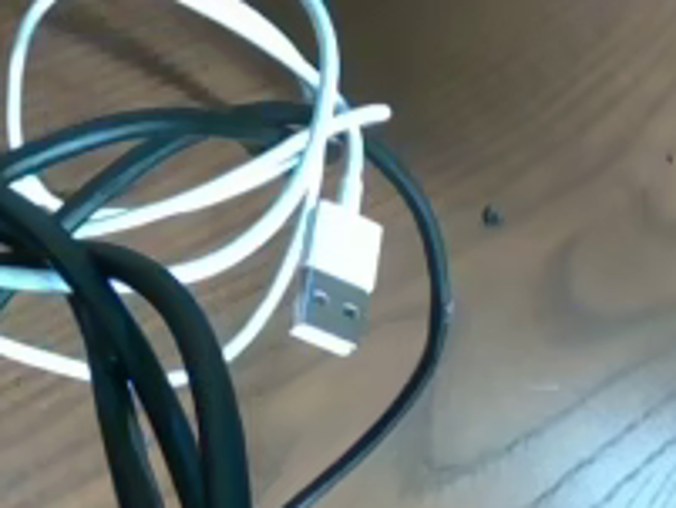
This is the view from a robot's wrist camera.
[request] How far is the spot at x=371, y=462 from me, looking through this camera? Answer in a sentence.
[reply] That's 0.330 m.
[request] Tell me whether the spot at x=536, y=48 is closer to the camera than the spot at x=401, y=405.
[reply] no
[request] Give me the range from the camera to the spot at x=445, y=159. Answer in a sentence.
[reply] That's 0.381 m.
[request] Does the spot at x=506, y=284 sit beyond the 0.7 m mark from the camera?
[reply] no
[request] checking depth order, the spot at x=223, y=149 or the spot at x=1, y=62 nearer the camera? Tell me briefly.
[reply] Should be the spot at x=1, y=62.
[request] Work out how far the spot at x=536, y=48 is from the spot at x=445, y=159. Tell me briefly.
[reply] About 0.078 m apart.
